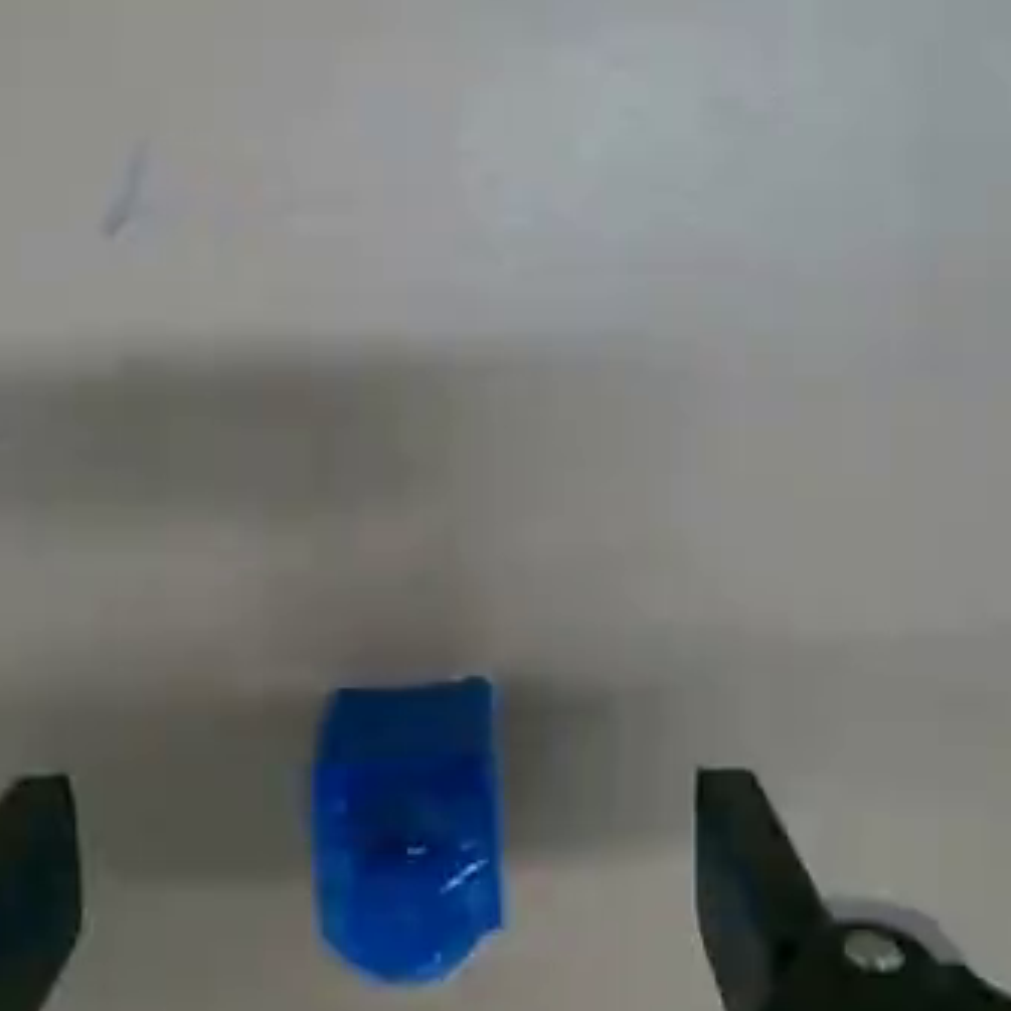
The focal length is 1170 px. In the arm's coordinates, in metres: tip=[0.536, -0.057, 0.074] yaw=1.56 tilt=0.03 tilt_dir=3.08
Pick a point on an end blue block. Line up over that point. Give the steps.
End blue block: pixel (405, 762)
Spot straight below the gripper: (415, 639)
Gap right in the picture ~ 0.000 m
Gap up in the picture ~ -0.010 m
Picture right, in the arm's axes = (cos(yaw), sin(yaw)) = (cos(1.56), sin(1.56)) = (0.011, 1.000)
Picture up, in the arm's axes = (-sin(yaw), cos(yaw)) = (-1.000, 0.011)
Move = gap right * picture right + gap up * picture up = 0.000 * (0.011, 1.000) + (-0.010) * (-1.000, 0.011) = (0.010, 0.000) m
New position = tip + move = (0.536, -0.057) + (0.010, 0.000) = (0.546, -0.057) m
Distance to move = sqrt(0.010**2 + 0.000**2) = 0.010 m
Lined up already (within 0.02 m)? 0.010 < 0.02, so yes
